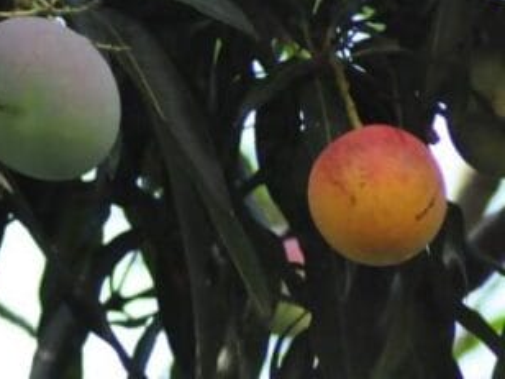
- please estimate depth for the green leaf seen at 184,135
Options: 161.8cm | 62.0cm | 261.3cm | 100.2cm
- 261.3cm
